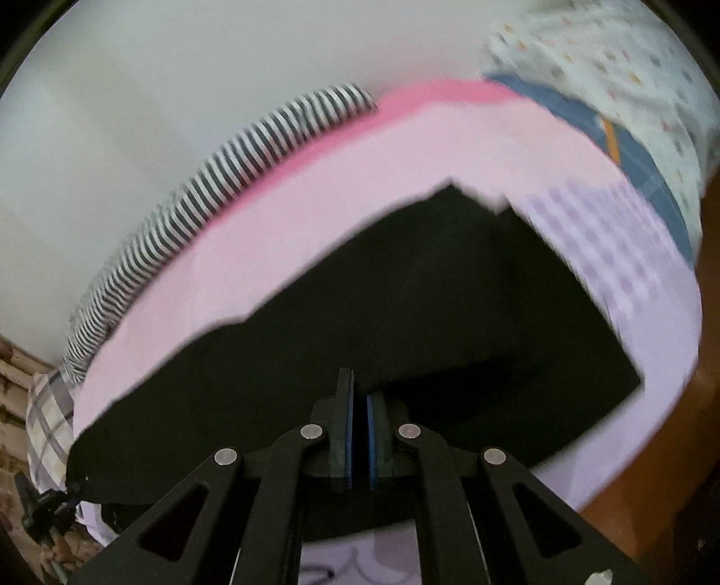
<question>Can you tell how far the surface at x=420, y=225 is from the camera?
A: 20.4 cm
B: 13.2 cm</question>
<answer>A</answer>
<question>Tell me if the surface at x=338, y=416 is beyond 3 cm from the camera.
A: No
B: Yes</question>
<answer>B</answer>
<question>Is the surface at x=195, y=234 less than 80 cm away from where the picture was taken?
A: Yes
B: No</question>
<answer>A</answer>
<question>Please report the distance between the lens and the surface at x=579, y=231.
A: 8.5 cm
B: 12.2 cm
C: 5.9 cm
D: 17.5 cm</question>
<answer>D</answer>
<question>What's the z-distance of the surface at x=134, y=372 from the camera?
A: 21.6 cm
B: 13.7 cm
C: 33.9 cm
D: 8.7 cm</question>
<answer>C</answer>
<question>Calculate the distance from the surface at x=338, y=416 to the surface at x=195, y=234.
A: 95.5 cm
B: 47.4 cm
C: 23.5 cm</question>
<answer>B</answer>
